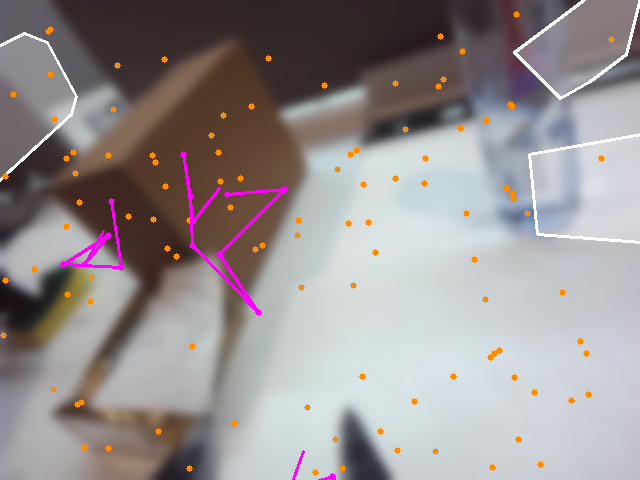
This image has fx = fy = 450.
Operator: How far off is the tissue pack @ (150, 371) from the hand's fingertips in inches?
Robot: 10.9 inches
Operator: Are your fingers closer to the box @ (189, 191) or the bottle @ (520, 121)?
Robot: the bottle
